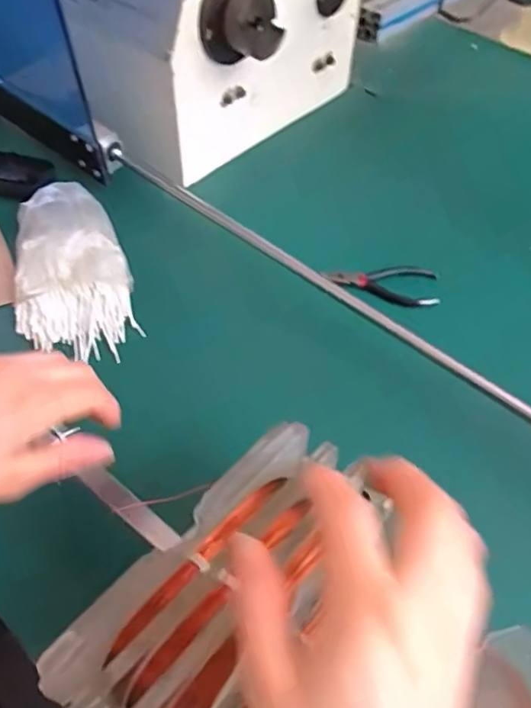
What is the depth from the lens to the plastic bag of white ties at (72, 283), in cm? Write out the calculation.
Opposite edges: (76, 182), (76, 360)
Real span parallel to the image plane ~ 16.8 cm
Apparent span = 360 - 182 = 178 px
Focal length ~ 570 px
Distance = focal length * real span / apparent span = 570 * 16.8 / 178 = 53.8 cm
